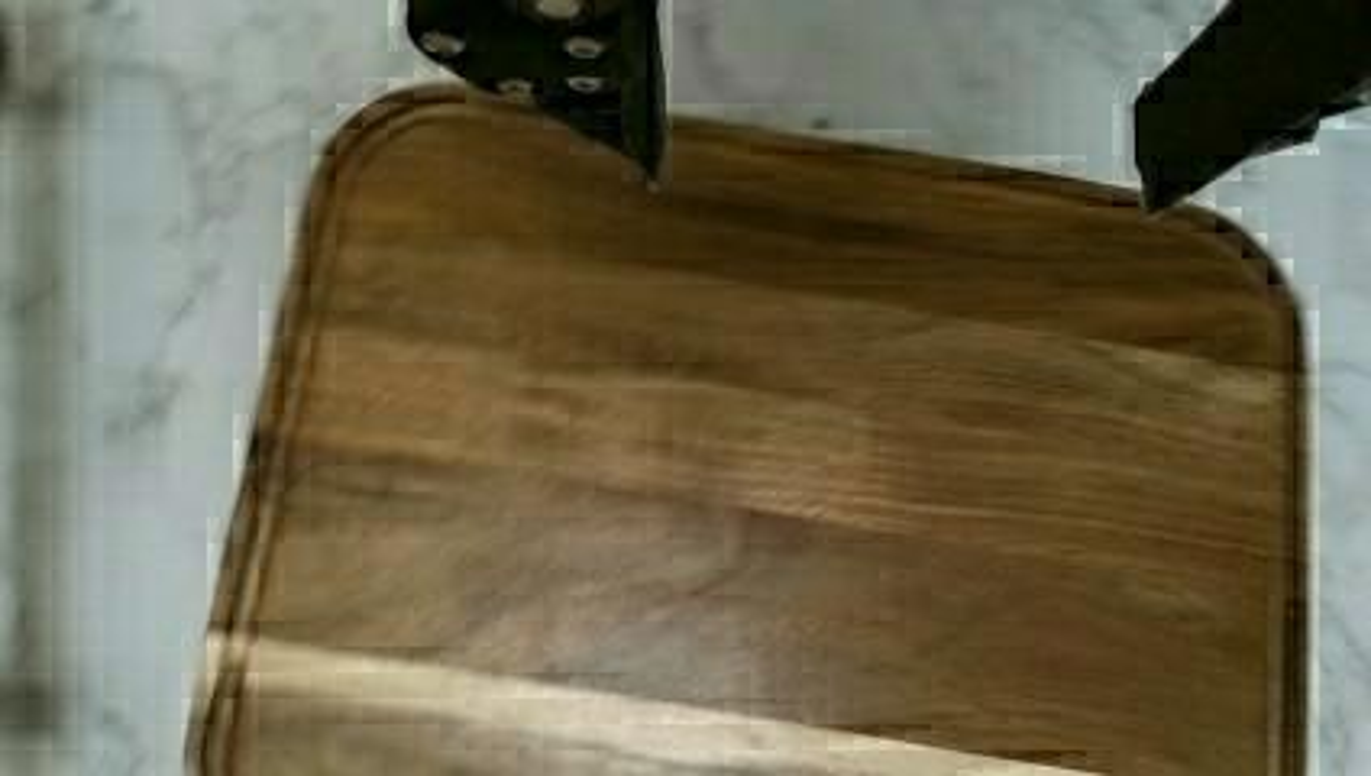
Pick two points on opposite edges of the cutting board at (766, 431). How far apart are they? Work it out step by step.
Actual span ≈ 39.3 cm
Edges: (257, 431), (1301, 431)
Apparent span = 1301 − 257 = 1044 px
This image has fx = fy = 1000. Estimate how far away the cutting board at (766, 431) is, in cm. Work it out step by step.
Depth = focal length × actual span ÷ apparent span = 1000 × 39.3 ÷ 1044 = 37.6 cm
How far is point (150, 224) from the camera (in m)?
0.38
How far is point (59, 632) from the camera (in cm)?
35.3
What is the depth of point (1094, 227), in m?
0.40
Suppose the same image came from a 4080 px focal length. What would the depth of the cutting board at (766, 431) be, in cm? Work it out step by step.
Depth = focal length × actual span ÷ apparent span = 4080 × 39.3 ÷ 1044 = 153.6 cm
